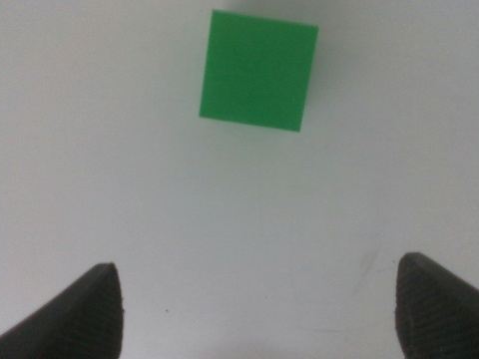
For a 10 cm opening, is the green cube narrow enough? yes
